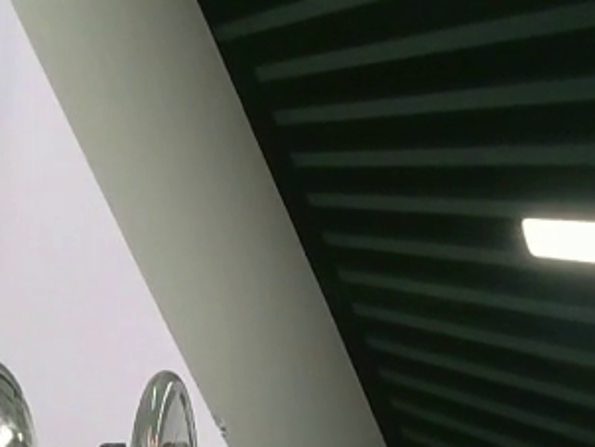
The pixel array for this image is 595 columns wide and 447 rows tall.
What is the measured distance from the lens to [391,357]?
8.904 ft

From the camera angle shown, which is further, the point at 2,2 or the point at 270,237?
the point at 270,237

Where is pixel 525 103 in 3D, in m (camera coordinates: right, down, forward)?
(0.496, -0.259, 1.825)

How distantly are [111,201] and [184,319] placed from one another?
43.9 centimetres

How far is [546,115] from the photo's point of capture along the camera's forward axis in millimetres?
1837

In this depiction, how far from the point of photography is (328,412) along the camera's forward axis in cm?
276.0

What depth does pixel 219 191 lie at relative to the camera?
2.462 m

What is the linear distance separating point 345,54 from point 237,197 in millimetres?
601

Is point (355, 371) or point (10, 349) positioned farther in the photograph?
point (355, 371)

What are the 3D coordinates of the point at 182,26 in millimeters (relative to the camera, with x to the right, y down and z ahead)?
(-353, -591, 2378)

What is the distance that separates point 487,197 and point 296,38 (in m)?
0.704

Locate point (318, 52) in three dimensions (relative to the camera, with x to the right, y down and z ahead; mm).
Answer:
(50, -473, 2248)

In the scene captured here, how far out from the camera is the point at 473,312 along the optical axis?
7.640 ft

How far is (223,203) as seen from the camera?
8.095 feet

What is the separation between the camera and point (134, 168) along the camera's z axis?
225.5cm

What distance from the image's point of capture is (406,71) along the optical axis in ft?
6.750

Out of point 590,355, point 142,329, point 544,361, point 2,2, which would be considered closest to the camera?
point 2,2

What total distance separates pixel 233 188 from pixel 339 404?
35.89 inches

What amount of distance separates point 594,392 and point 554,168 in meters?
0.632

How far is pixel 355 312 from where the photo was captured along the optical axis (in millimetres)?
2739

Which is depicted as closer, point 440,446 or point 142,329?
point 142,329

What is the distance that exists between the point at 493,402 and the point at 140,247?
1.178 m

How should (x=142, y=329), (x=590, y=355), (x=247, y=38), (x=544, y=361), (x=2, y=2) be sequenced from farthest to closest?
(x=247, y=38), (x=544, y=361), (x=590, y=355), (x=142, y=329), (x=2, y=2)
